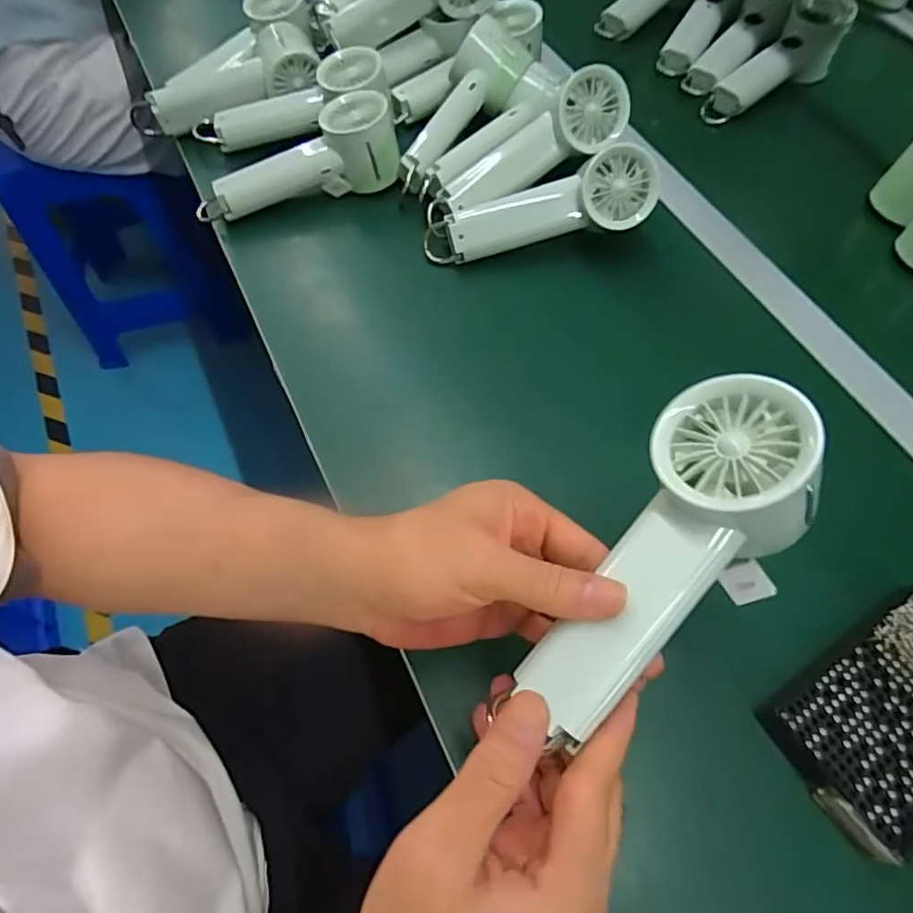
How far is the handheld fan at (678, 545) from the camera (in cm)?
23.9
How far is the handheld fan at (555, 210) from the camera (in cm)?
47.5
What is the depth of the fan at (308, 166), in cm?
52.8
